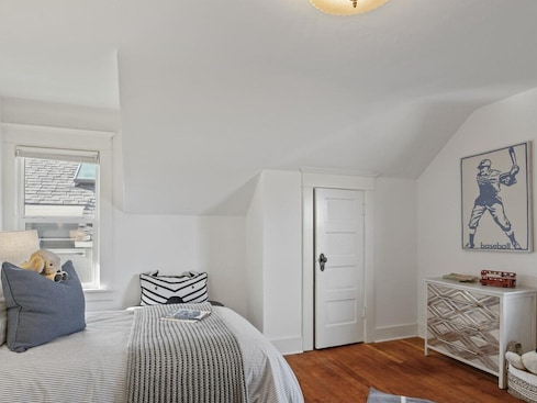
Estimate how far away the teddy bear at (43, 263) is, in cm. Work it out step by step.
Edges: (24, 262), (66, 278)
Physical size ≈ 29.8 cm
Apparent size = sqrt((66 - 24)^2 + (278 - 262)^2) = 45 px
Focal length ≈ 320 px
Depth = focal length * physical size / apparent size = 320 * 29.8 / 45 = 211.9 cm
